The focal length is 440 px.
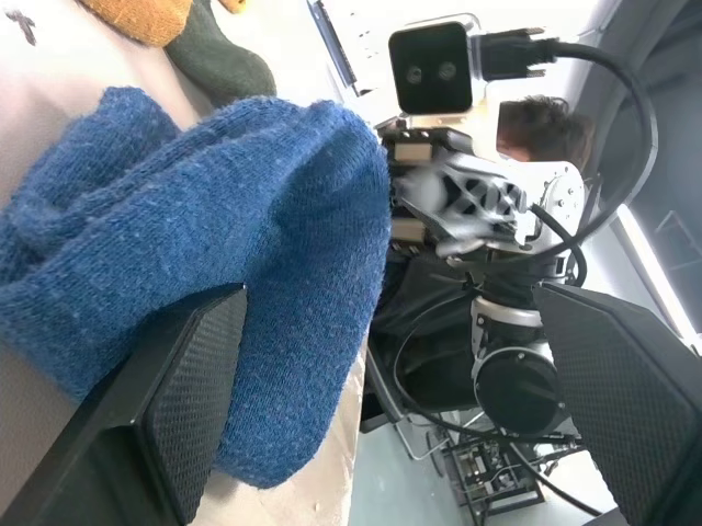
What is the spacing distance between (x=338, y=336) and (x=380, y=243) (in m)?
0.03

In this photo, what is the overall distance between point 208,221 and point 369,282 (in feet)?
0.17

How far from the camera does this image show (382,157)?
0.12m

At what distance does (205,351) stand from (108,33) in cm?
12.9

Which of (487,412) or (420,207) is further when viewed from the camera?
(487,412)

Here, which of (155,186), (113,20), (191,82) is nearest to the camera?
(155,186)

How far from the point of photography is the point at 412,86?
0.20 meters

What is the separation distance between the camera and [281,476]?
0.10 meters

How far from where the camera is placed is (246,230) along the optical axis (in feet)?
0.32

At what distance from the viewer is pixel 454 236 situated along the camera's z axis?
188 millimetres

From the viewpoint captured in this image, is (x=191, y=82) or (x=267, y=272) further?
(x=191, y=82)

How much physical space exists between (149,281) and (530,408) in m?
0.28

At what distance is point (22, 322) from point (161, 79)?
135mm

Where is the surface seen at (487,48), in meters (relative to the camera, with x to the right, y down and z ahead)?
(0.057, -0.091, 0.180)

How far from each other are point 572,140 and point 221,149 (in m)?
0.95

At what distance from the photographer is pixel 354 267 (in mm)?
120

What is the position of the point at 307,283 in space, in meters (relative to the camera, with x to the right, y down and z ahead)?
(-0.012, 0.005, 0.116)

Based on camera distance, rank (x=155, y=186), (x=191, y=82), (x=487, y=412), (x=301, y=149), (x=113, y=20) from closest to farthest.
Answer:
(x=155, y=186) → (x=301, y=149) → (x=113, y=20) → (x=191, y=82) → (x=487, y=412)

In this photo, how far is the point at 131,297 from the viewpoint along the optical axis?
0.07 m

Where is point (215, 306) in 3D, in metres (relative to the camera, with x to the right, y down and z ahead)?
(-0.025, 0.008, 0.079)

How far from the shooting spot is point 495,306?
0.30 m

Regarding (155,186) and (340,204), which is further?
(340,204)

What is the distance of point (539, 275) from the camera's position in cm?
27.6
